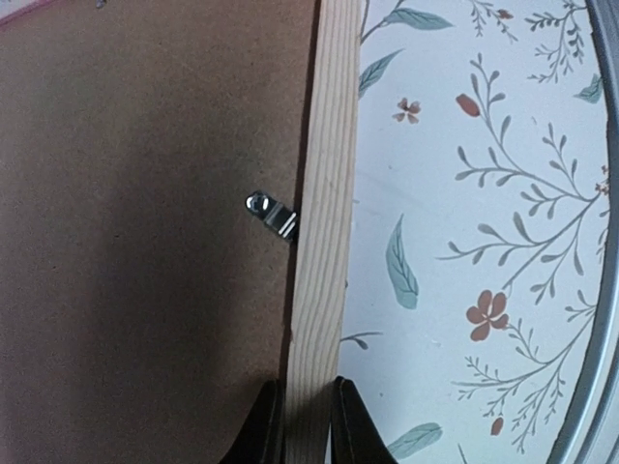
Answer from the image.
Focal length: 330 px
The picture puts point (531, 220) at a depth of 10.6 cm.
Point (132, 444) sits 10.1 cm from the camera.
Seen from the camera, point (216, 426) lies at a depth of 10.0 cm.
From point (412, 442) to point (212, 288) it is 9.4 cm.
